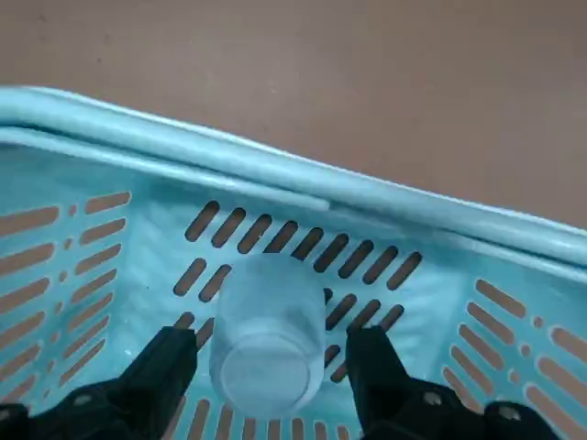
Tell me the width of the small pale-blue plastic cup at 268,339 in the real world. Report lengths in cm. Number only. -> 5.9
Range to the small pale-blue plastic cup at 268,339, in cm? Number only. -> 16.6
